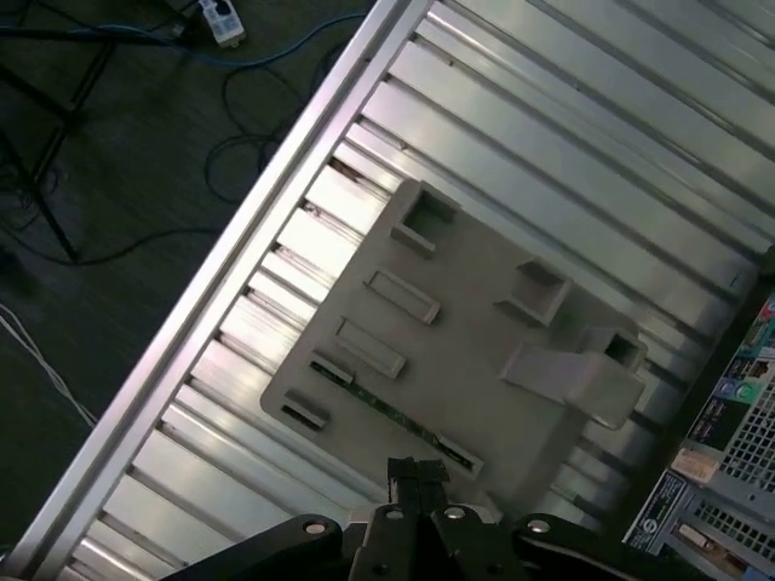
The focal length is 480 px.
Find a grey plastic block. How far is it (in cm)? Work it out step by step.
Position in the image: (407, 384)
Edge pixels: (332, 288), (573, 447)
Size in the image = sqrt((573 - 332)^2 + (447 - 288)^2) = 289 px
Real size: about 21.8 cm
Distance = focal length * real size / size in the image = 480 * 21.8 / 289 = 36.2 cm
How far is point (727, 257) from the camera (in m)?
0.38
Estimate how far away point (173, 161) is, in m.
1.20
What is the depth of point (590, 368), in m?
0.23
